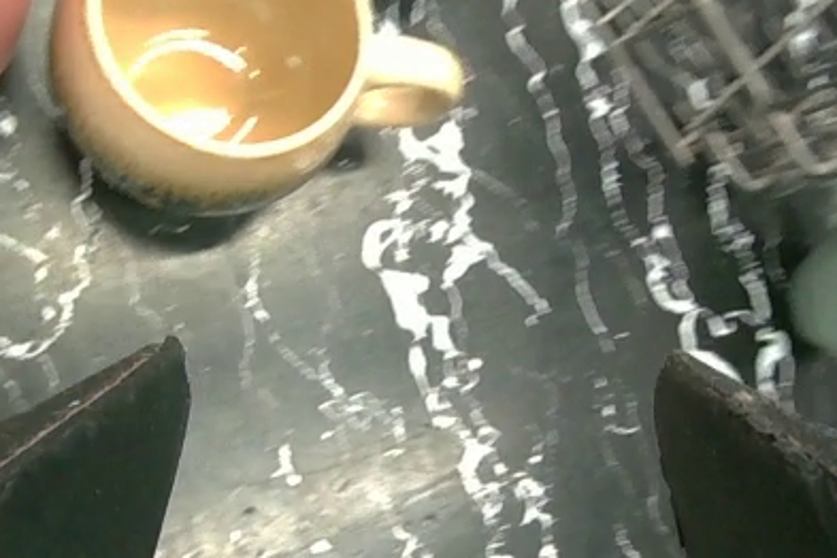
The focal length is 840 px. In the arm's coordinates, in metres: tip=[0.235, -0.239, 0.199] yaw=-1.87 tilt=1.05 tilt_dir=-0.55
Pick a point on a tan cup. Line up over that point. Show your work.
Tan cup: at (218, 58)
Spot straight below the gripper: (226, 362)
Gap right in the picture ≈ -0.010 m
Gap up in the picture ≈ 0.114 m
Picture right, in the arm's axes = (cos(yaw), sin(yaw)) = (cos(-1.87), sin(-1.87)) = (-0.295, -0.956)
Picture up, in the arm's axes = (-sin(yaw), cos(yaw)) = (0.956, -0.295)
Move = gap right * picture right + gap up * picture up = -0.010 * (-0.295, -0.956) + 0.114 * (0.956, -0.295) = (0.112, -0.024) m
New position = tip + move = (0.235, -0.239) + (0.112, -0.024) = (0.347, -0.263) m
Length of the move = sqrt(0.112^2 + (-0.024)^2) = 0.115 m
Already lined up (within 0.02 m)? 0.115 >= 0.02, so no
